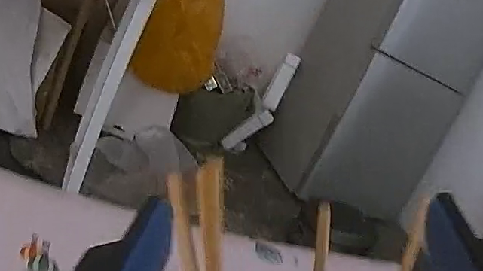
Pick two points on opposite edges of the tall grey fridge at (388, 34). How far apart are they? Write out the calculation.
Physical span ≈ 82.2 cm
Edges: (325, 2), (477, 80)
Apparent span = √((477 − 325)² + (80 − 2)²) = 171 px
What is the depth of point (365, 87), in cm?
188.7
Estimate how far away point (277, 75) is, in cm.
217.8
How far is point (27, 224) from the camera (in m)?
0.39
